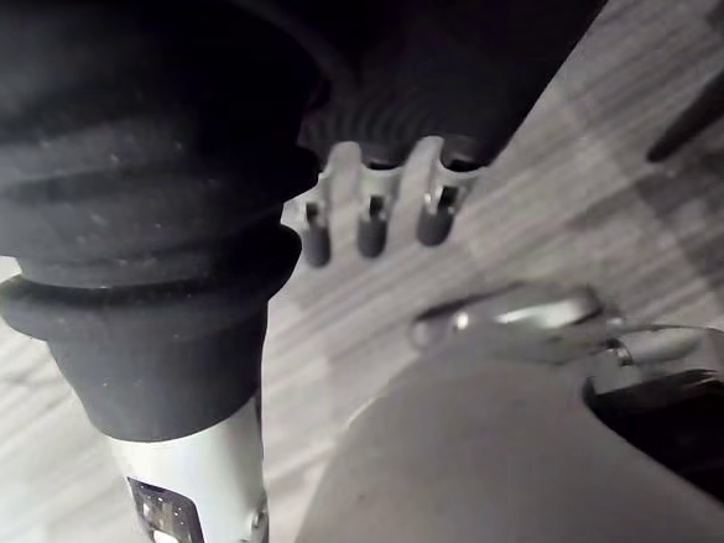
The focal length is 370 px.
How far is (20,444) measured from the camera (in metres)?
0.690

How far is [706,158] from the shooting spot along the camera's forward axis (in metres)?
0.514

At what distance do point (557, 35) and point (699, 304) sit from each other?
0.612 meters

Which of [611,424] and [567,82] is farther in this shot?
[567,82]

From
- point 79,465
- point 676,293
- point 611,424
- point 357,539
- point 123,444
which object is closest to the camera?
point 123,444

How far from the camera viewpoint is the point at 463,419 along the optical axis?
0.364ft

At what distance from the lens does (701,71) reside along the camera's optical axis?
52.8cm

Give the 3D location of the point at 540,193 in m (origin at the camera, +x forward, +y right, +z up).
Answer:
(0.552, 0.250, 0.108)

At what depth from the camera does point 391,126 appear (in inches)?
2.64

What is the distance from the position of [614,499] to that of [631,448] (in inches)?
0.76

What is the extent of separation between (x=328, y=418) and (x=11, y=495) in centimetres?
71.9

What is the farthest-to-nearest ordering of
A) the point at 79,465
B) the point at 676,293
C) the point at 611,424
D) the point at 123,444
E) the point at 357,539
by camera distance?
the point at 79,465
the point at 676,293
the point at 611,424
the point at 357,539
the point at 123,444

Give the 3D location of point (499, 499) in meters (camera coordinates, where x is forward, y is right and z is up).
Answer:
(0.079, 0.029, -0.049)

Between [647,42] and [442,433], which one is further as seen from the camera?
[647,42]

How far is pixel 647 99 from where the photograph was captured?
53.9cm

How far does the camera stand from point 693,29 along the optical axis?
53.5 cm

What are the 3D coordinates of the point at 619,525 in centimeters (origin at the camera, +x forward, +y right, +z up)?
(9.0, 6.2, -6.2)

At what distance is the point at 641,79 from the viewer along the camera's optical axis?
0.543 m

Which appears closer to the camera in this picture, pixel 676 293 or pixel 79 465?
pixel 676 293

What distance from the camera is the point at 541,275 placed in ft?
1.773

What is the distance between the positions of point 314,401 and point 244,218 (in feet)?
1.823

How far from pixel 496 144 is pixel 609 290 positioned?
0.544 m

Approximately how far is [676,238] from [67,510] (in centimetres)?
110.2
